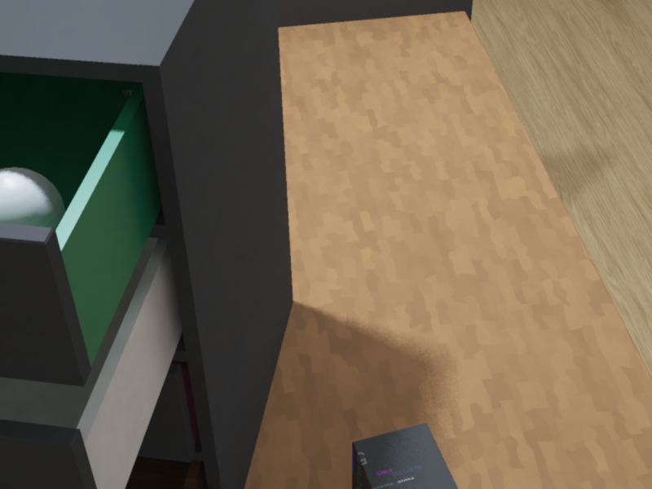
1. Estimate depth: the surface at 314,334. [centimetres] Round it.
105
2. Compare the surface at 186,361 with the surface at 103,39: which one is closer to the camera?
surface at 103,39
3. What's the depth of the surface at 390,469 in this frame, in centimetres? Round it.
82
4. What distance is there between the surface at 186,361 and the surface at 517,323, in centimetres? Round it.
45
5. Please determine how far apart the surface at 390,469 and the surface at 110,60 are. [centimetres] Round it.
43
6. Camera-wise, the surface at 517,323 or the surface at 110,60, which is closer?
surface at 110,60
7. Distance of the surface at 301,79 from the lens, in centimetres? Round it.
142
